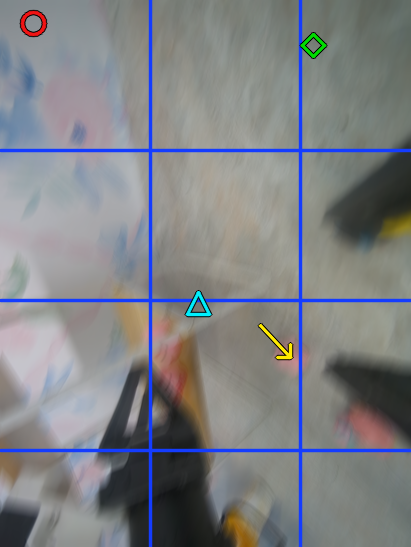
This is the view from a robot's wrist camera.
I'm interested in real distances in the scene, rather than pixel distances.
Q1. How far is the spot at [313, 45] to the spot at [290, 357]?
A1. 361 mm

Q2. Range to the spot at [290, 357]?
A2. 342 mm

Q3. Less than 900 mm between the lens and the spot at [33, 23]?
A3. yes

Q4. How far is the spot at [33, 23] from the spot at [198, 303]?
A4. 545 mm

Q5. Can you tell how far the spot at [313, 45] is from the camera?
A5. 234 mm

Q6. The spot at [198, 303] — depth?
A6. 518 mm

